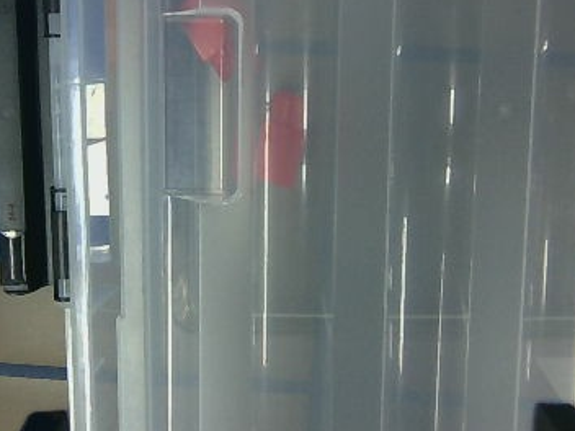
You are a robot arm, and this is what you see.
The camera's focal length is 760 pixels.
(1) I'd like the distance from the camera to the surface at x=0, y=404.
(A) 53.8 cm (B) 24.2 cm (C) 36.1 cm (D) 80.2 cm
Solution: A
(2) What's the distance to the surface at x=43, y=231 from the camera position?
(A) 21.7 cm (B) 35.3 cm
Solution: B
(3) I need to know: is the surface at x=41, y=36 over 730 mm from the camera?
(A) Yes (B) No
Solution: B
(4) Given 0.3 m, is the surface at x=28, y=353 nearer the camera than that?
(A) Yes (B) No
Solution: B
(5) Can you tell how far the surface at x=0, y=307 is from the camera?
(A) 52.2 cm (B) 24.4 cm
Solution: A
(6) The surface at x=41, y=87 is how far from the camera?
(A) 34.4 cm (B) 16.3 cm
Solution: A
